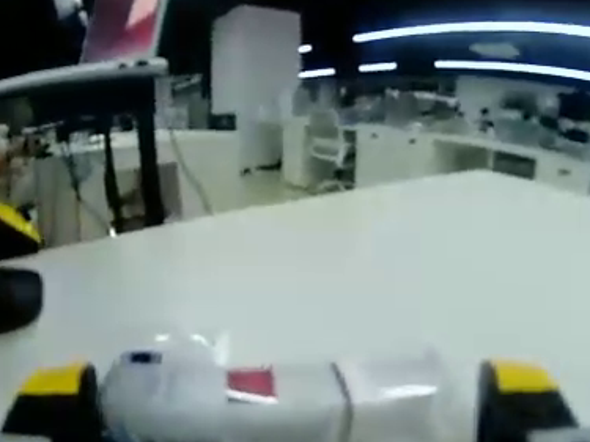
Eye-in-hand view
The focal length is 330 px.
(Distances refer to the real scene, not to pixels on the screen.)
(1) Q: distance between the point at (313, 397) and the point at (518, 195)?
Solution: I'd say 590 mm.
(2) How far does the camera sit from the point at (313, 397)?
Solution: Close to 99 mm.
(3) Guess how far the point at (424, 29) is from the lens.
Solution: The point at (424, 29) sits about 3861 mm away.
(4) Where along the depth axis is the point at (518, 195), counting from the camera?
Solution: Maybe 511 mm.
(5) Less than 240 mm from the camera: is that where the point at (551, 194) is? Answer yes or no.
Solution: No.
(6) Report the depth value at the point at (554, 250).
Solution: Estimated at 270 mm.
